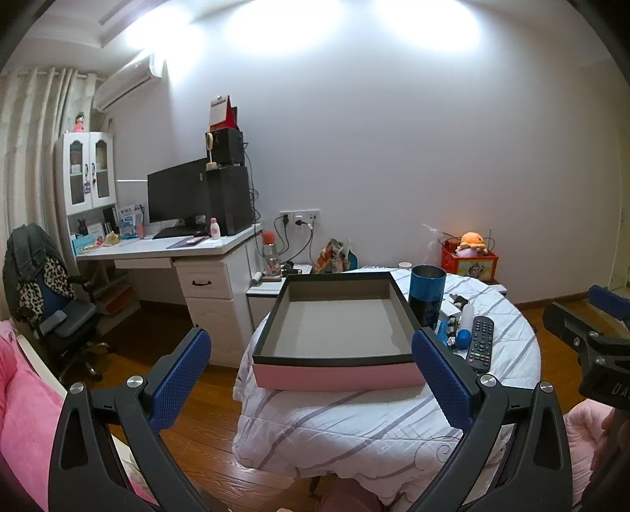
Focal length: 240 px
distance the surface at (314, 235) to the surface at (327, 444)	1.31 m
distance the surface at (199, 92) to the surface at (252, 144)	0.62 m
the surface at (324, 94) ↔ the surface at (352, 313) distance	1.29 m
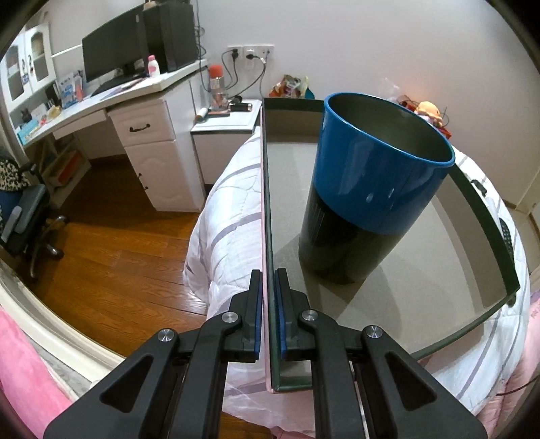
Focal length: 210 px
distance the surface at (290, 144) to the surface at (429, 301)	0.24 m
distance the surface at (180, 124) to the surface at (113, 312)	0.93 m
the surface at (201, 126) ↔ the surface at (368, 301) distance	0.98 m
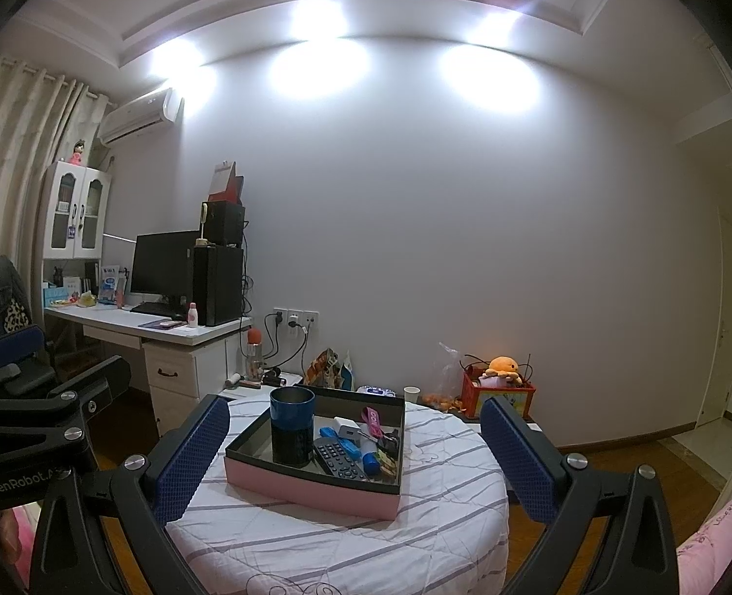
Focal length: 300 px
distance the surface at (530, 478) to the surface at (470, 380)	1.40 m
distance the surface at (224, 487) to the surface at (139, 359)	1.97 m
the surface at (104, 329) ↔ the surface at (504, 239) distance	2.04 m
